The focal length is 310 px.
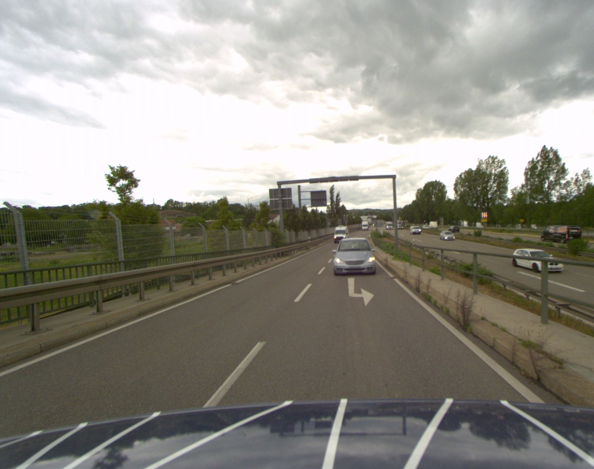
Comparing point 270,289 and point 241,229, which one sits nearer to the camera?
point 270,289

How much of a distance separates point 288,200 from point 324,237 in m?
24.0

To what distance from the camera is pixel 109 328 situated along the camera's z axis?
21.7ft

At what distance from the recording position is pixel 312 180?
30.3 metres

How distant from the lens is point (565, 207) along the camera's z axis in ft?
200

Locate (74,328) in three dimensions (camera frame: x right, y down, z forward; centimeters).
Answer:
(-417, 181, 664)

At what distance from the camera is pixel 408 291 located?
354 inches

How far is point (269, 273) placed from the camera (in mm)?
16358

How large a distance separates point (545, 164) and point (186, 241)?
259ft

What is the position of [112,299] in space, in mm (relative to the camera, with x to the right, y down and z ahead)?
(-4633, 1678, 8774)

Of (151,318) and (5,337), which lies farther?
(151,318)

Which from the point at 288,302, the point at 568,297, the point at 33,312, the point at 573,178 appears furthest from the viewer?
the point at 573,178

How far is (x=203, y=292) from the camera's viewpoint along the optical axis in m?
10.5

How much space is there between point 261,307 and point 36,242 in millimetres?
4686

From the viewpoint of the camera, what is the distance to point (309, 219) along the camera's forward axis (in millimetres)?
42336

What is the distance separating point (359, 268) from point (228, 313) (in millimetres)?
6756

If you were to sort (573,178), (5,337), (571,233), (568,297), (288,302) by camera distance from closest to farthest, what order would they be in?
(5,337) < (288,302) < (568,297) < (571,233) < (573,178)

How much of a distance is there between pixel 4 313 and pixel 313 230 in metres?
41.6

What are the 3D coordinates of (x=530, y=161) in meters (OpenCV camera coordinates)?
(59.67, -18.84, 71.99)

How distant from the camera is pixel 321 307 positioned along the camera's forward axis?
25.0 ft

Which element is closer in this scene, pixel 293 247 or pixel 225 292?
pixel 225 292

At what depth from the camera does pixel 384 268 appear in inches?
627

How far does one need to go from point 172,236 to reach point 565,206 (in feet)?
265
